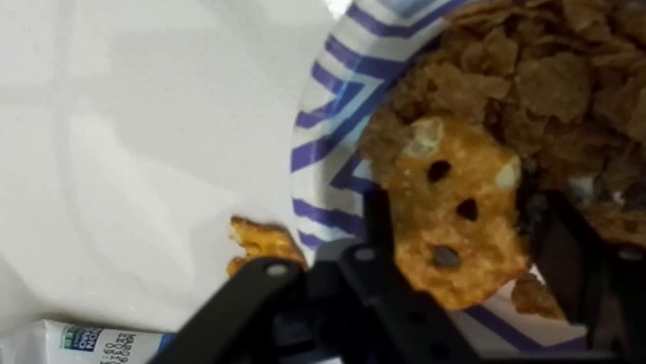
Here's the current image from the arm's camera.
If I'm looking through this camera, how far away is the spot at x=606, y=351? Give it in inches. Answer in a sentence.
As far as I can tell, the spot at x=606, y=351 is 4.1 inches from the camera.
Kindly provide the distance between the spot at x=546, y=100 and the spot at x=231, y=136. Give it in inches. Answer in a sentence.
The distance separating the spot at x=546, y=100 and the spot at x=231, y=136 is roughly 4.1 inches.
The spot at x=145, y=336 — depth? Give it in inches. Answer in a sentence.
The camera is separated from the spot at x=145, y=336 by 9.4 inches.
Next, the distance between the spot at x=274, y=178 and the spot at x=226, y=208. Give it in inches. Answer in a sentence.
A string stretched from the spot at x=274, y=178 to the spot at x=226, y=208 would measure 0.9 inches.
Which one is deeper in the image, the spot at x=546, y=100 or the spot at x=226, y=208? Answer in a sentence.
Between the spot at x=546, y=100 and the spot at x=226, y=208, the one that lies farther from the camera is the spot at x=226, y=208.
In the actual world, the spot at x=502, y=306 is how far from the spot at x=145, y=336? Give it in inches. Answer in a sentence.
The segment joining the spot at x=502, y=306 and the spot at x=145, y=336 has a length of 5.7 inches.
